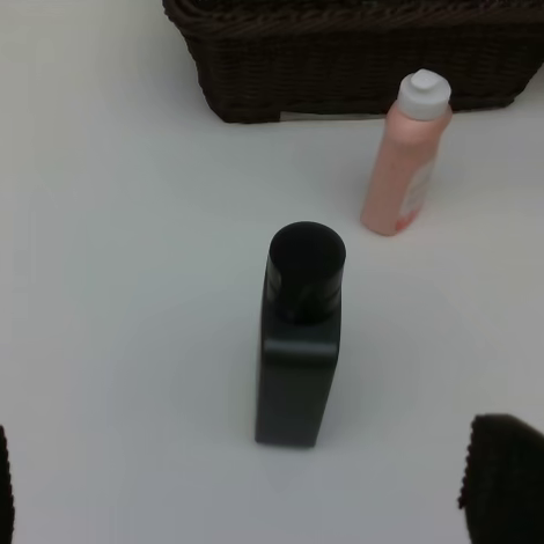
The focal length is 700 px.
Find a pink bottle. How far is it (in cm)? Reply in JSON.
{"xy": [418, 118], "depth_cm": 38.4}
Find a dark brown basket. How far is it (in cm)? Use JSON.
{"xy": [274, 51], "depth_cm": 47.0}
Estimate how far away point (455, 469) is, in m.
0.372
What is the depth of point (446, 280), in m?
0.448
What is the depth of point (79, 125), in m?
0.536
